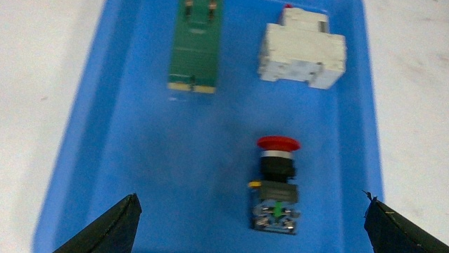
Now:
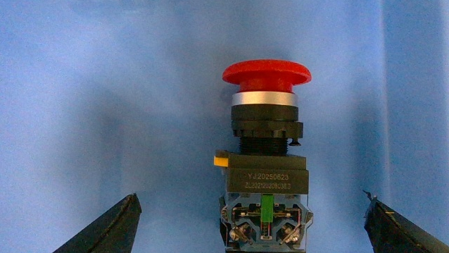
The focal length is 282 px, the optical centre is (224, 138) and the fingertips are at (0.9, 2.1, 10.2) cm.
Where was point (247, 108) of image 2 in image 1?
[269, 158]
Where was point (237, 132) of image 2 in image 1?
[263, 170]
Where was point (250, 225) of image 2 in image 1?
[268, 217]
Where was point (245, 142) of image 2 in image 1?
[266, 175]
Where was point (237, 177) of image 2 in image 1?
[264, 191]
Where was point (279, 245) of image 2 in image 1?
[283, 229]
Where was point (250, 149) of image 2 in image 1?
[269, 179]
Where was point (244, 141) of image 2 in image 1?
[266, 174]
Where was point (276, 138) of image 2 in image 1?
[282, 174]
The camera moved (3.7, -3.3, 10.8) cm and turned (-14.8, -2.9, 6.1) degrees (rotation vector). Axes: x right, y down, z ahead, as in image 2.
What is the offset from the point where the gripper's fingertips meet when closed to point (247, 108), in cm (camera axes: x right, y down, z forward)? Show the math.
In image 1: (269, 158)
Lens distortion: small
Without the rotation = (269, 158) rotated by (14.8, 2.9, -6.1) degrees = (283, 79)
Shift in x = 283 − 247 = 36 px
Pixels from centre = 283 − 224 = 59 px
Depth = (focal length × move right − pixels from centre × move ahead) / shift = (282 × 3.7 − 59 × 10.8) / 36 = (1043.4 − 637.2) / 36 = 406.2 / 36 = 11.3 cm
Right of the camera = (x − centre x) × depth / focal length = (247 − 224) × 11.3 / 282 = 0.9 cm
Down from the camera = (y − centre y) × depth / focal length = (108 − 138) × 11.3 / 282 = -1.2 cm
From the fingertips = (right, down, depth) − fingertips = (0.9, -1.2, 11.3) − (0.9, 2.1, 10.2) = (0.0, -3.3, 1.1) cm
Between the fingers? no
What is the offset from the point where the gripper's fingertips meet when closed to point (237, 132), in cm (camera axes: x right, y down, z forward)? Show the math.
In image 1: (263, 170)
Lens distortion: small
Without the rotation = (263, 170) rotated by (14.8, 2.9, -6.1) degrees = (277, 92)
Shift in x = 277 − 237 = 40 px
Pixels from centre = 277 − 224 = 53 px
Depth = (focal length × move right − pixels from centre × move ahead) / shift = (282 × 3.7 − 53 × 10.8) / 40 = (1043.4 − 572.4) / 40 = 471 / 40 = 11.8 cm
Right of the camera = (x − centre x) × depth / focal length = (237 − 224) × 11.8 / 282 = 0.5 cm
Down from the camera = (y − centre y) × depth / focal length = (132 − 138) × 11.8 / 282 = -0.3 cm
From the fingertips = (right, down, depth) − fingertips = (0.5, -0.3, 11.8) − (0.9, 2.1, 10.2) = (-0.4, -2.4, 1.6) cm
Between the fingers? no
